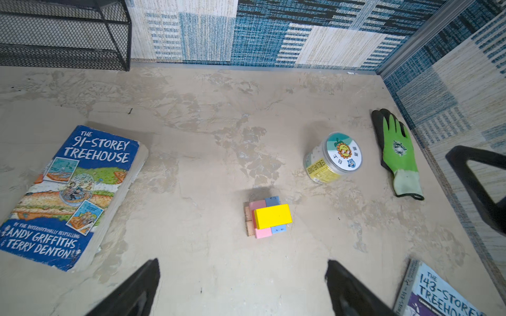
Work out how far the yellow block is from the camera's viewpoint.

0.299 m

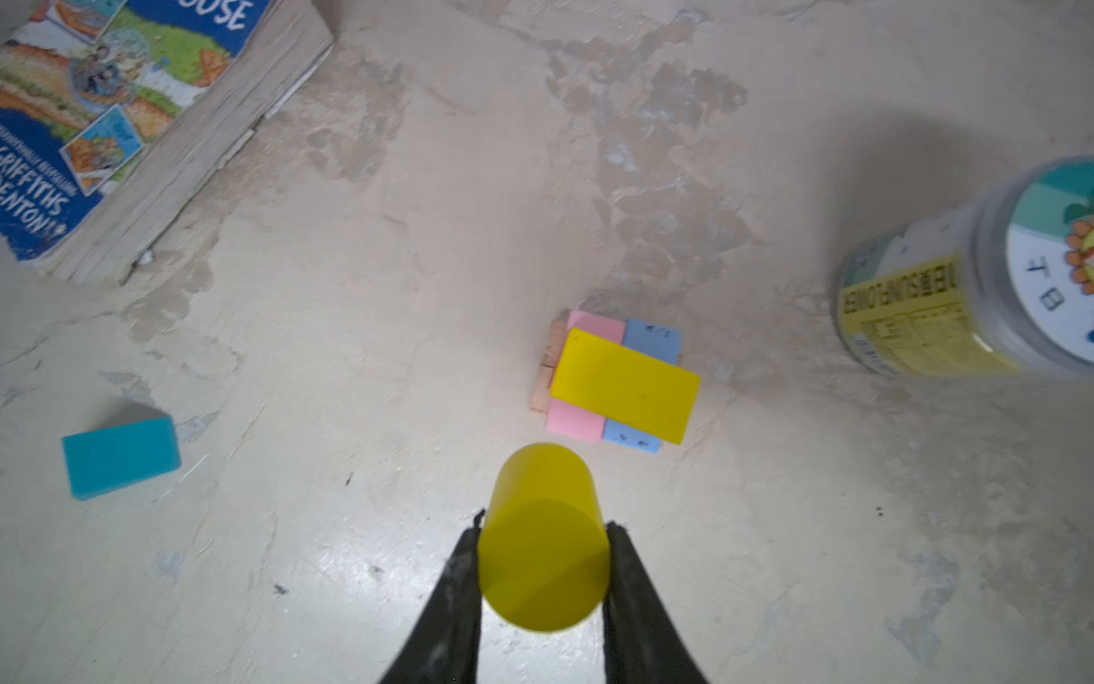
Work out how far the yellow cylinder is from the camera's viewpoint.

0.083 m

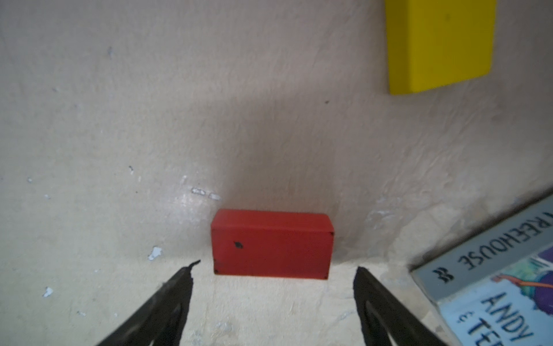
Work out how far the red block at (262, 243) is from the camera's viewpoint.

0.096 m

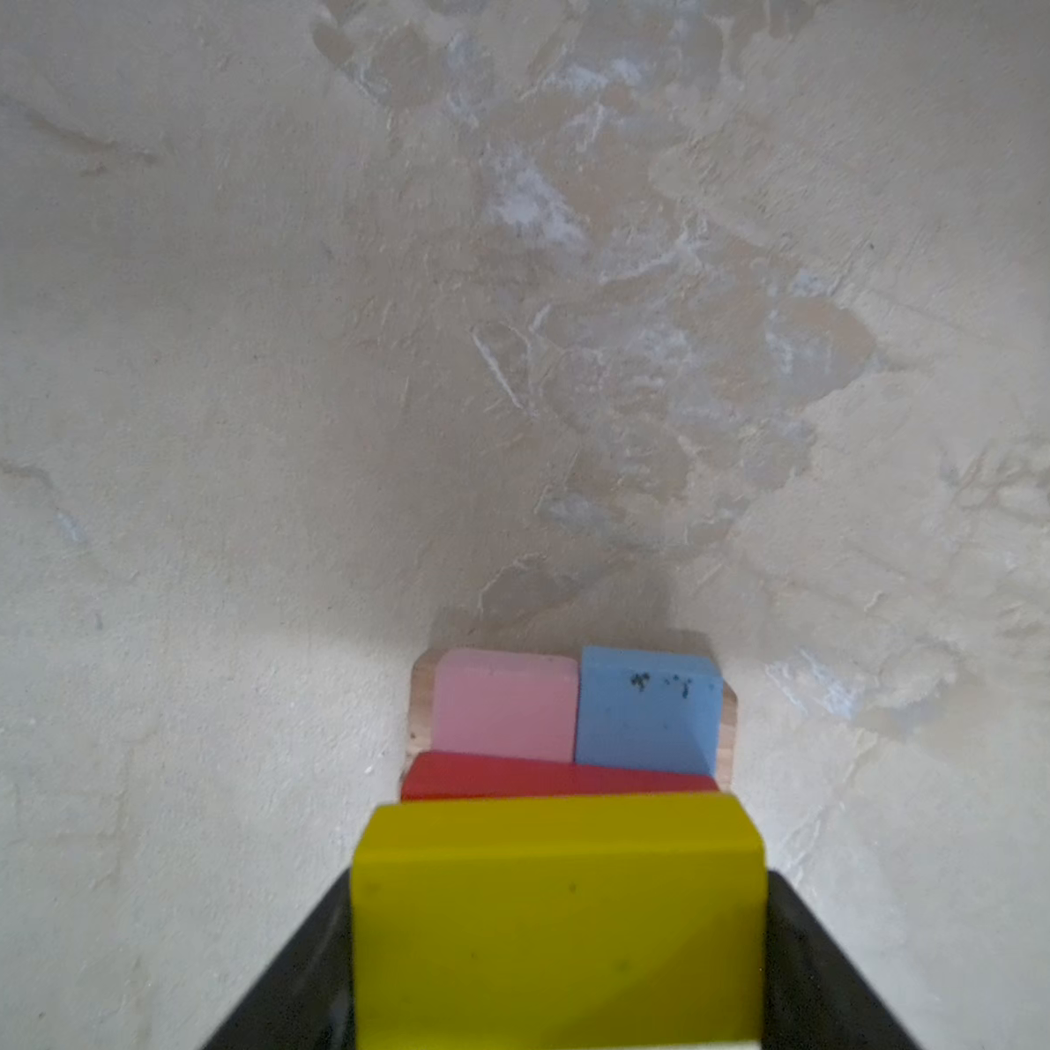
Work out how far the yellow block at (563, 923) is from the camera's viewpoint.

0.085 m

